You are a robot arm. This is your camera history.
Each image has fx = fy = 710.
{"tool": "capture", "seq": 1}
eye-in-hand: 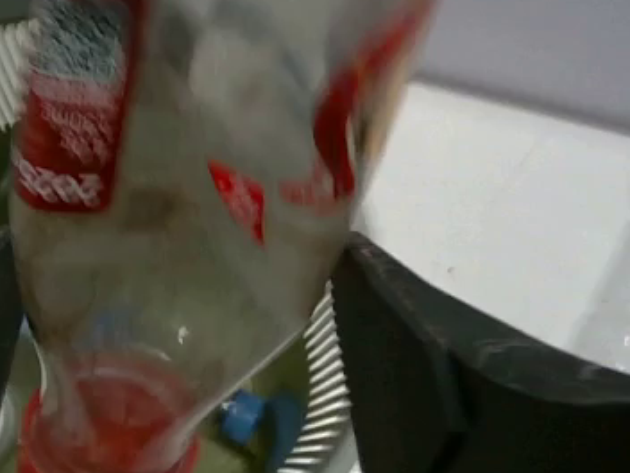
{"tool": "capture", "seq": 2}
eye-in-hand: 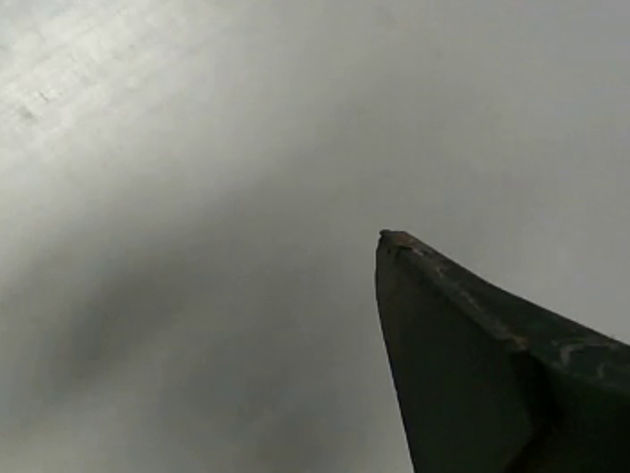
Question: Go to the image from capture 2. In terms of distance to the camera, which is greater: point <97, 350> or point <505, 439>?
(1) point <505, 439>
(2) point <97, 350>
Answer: (2) point <97, 350>

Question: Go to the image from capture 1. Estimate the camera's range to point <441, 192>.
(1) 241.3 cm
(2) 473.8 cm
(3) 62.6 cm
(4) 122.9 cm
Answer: (3) 62.6 cm

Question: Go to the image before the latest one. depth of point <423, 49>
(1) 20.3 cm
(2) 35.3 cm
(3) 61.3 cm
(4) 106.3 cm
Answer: (3) 61.3 cm

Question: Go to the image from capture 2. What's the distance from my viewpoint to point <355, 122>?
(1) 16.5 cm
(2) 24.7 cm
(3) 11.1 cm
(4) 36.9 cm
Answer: (2) 24.7 cm

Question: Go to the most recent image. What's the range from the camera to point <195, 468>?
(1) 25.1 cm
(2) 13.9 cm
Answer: (1) 25.1 cm

